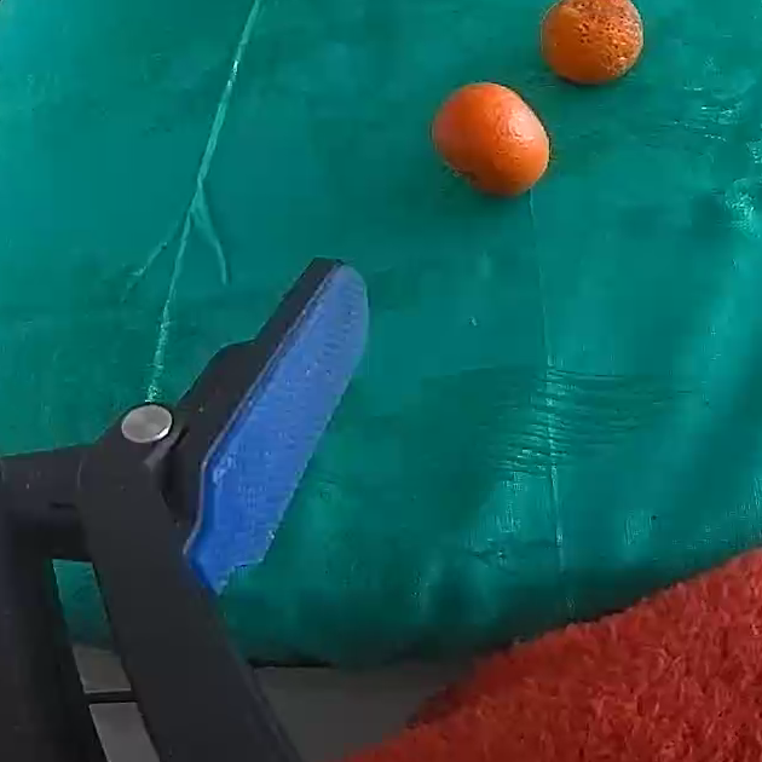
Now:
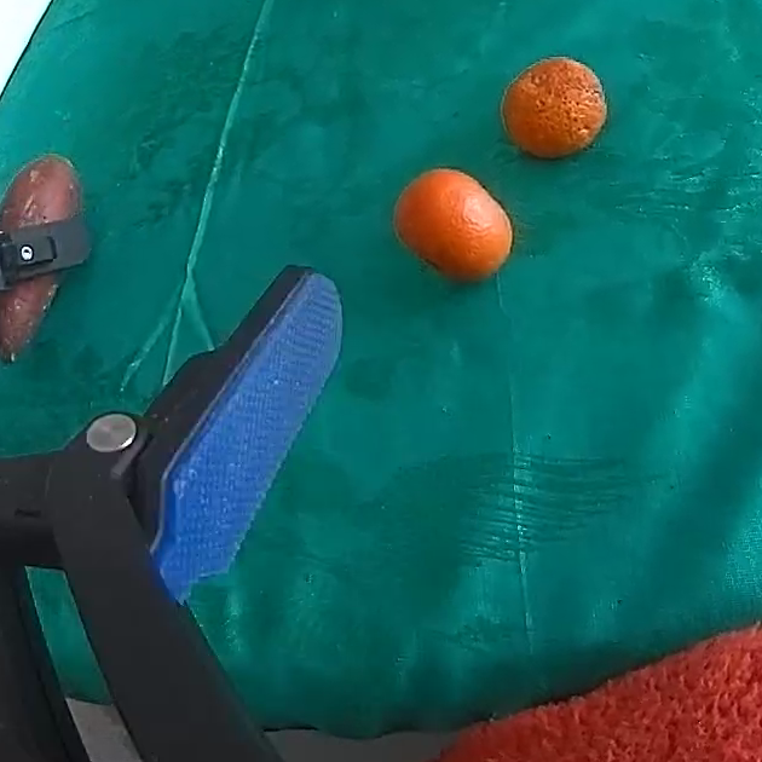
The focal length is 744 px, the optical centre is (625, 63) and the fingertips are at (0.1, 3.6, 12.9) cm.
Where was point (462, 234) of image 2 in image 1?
[504, 146]
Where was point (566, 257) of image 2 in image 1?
[601, 177]
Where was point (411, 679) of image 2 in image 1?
[433, 598]
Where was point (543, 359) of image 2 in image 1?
[577, 275]
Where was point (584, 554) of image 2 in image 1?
[618, 468]
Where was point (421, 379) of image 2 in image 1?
[449, 291]
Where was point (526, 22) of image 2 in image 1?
out of view
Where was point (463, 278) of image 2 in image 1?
[500, 191]
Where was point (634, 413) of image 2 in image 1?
[668, 329]
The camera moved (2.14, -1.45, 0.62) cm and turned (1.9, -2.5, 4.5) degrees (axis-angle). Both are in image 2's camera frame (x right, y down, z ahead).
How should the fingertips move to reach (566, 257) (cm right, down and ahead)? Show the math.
In image 1: (601, 177)
Lens distortion: small
Corrected for the turn = (601, 177) rotated by (-1.9, 2.5, -4.5) degrees = (643, 203)
Parallax in x = 643 - 566 = 77 px
Pixels from centre = 643 - 625 = 18 px
Depth = (focal length * move right - pixels from centre * move ahead) / parallax = (744 * 2.14 - 18 * 0.62) / 77 = (1592.16 - 11.16) / 77 = 1581 / 77 = 20.5 cm
Right of the camera ~ -1.7 cm
Down from the camera ~ 5.5 cm
From the fingertips = (right, down, depth) - fingertips = (-1.7, 5.5, 20.5) - (0.1, 3.6, 12.9) = (-1.8, 1.9, 7.6) cm
Between the fingers? no
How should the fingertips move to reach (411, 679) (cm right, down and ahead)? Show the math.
In image 1: (433, 598)
Lens distortion: too large to triangulate
Depth by eye ~ 12.2 cm
Right of the camera ~ -4.9 cm
Down from the camera ~ 14.2 cm
From the fingertips = (right, down, depth) - fingertips = (-4.9, 14.2, 12.2) - (0.1, 3.6, 12.9) = (-5.0, 10.6, -0.7) cm
Between the fingers? no
